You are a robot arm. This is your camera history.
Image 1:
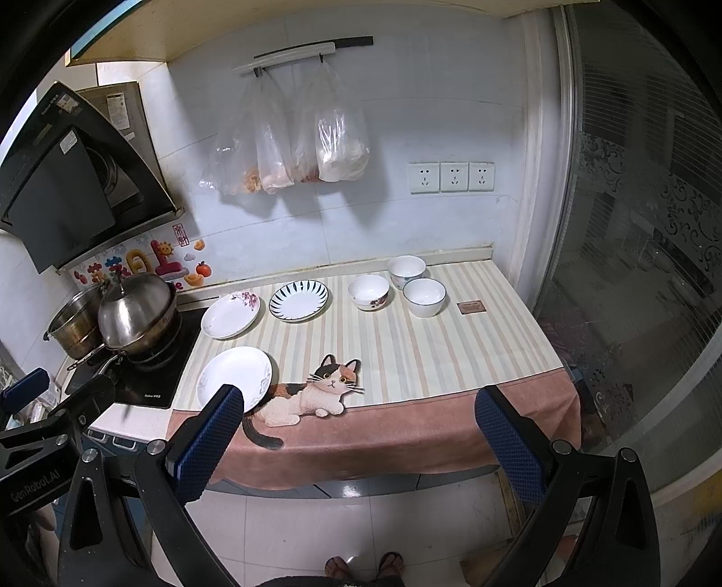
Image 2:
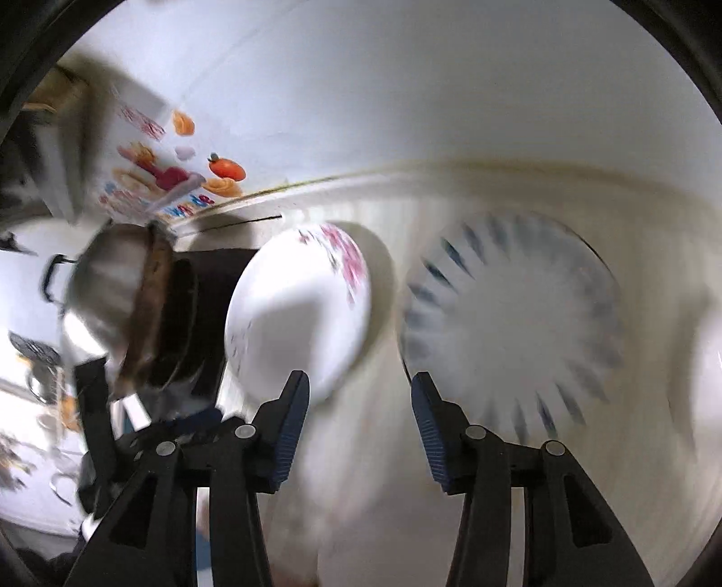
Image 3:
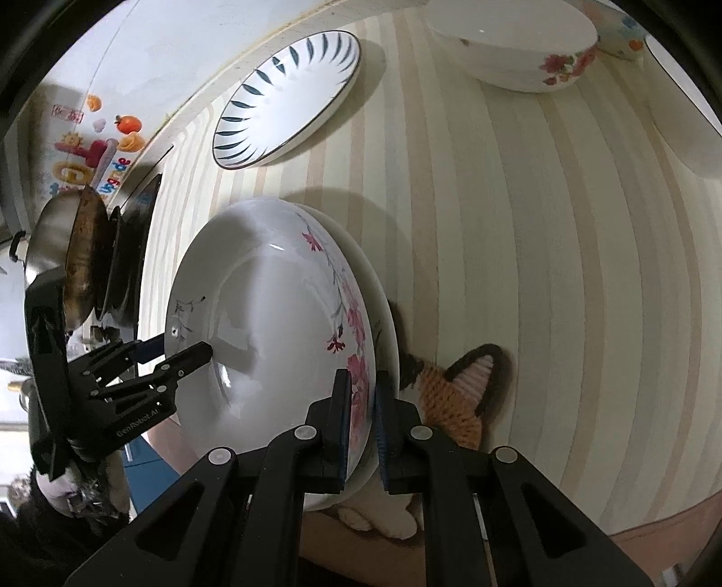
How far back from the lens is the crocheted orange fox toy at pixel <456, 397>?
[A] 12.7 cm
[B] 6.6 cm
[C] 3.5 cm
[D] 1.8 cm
A
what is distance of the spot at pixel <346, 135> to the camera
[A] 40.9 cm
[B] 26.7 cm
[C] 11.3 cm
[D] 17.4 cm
D
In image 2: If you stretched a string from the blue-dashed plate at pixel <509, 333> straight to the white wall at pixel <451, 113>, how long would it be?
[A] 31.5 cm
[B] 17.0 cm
B
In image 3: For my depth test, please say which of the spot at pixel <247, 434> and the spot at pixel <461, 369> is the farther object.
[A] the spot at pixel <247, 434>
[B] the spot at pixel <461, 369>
A
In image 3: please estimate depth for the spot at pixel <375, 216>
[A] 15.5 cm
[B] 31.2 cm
A
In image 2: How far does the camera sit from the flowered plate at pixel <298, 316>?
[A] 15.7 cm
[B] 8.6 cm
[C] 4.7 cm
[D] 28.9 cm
D
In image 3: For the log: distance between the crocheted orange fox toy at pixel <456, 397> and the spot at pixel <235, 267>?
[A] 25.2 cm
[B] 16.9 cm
B
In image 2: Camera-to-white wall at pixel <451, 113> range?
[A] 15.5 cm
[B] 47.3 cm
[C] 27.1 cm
A
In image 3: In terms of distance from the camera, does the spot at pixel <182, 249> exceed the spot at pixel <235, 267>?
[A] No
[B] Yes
B
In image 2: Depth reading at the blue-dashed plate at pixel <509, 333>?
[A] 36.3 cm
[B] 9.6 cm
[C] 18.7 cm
C
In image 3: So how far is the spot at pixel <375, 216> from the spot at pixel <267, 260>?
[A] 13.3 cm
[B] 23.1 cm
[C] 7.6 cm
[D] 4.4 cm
C
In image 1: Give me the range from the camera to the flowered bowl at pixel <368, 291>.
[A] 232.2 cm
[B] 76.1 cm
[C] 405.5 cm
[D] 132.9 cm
B
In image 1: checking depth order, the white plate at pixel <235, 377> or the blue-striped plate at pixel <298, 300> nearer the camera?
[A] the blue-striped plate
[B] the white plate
B
